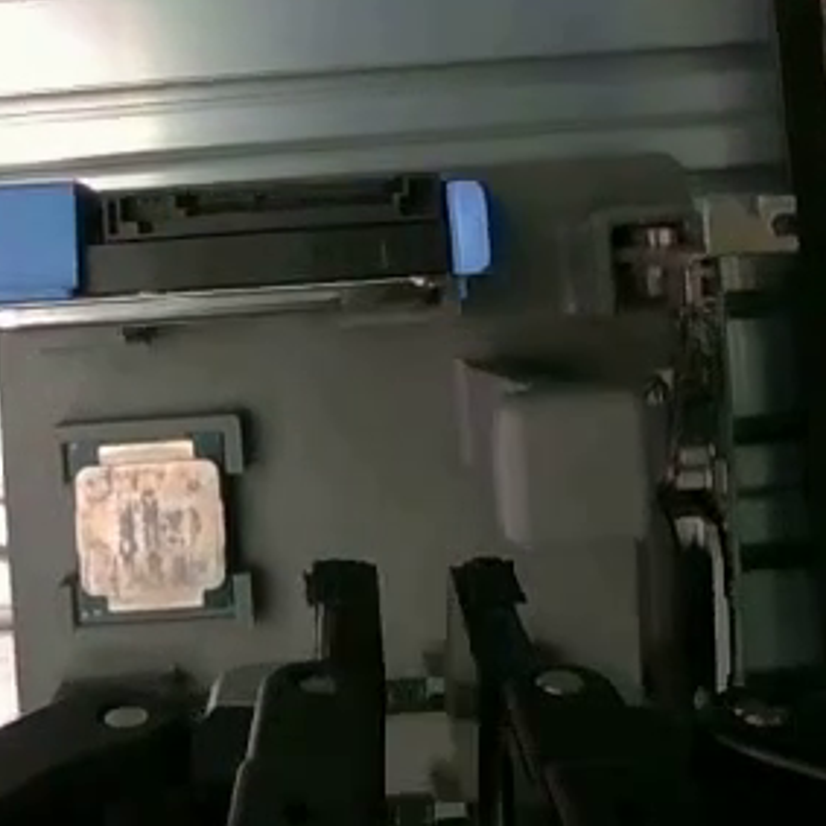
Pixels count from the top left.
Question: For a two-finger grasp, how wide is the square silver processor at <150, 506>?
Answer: 4.3 cm

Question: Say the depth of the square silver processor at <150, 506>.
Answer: 33.6 cm

